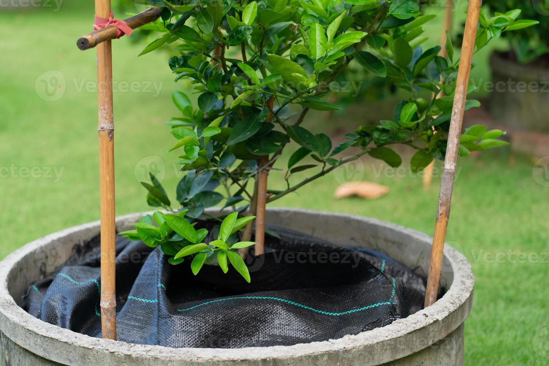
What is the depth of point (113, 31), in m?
2.803
